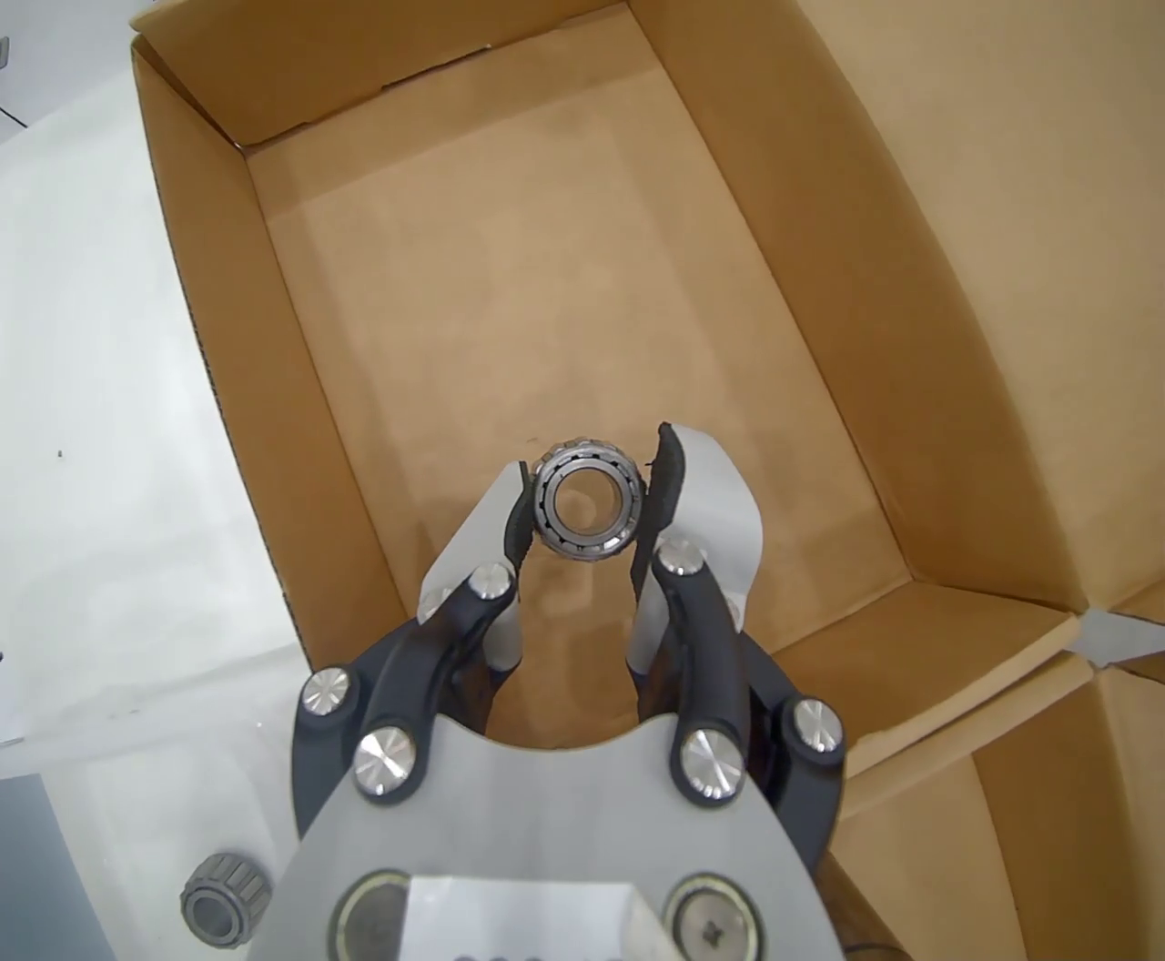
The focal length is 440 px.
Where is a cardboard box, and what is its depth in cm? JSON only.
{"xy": [459, 238], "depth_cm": 18.9}
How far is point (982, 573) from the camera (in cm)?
14.0
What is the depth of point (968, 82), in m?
0.114
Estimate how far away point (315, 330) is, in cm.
18.9
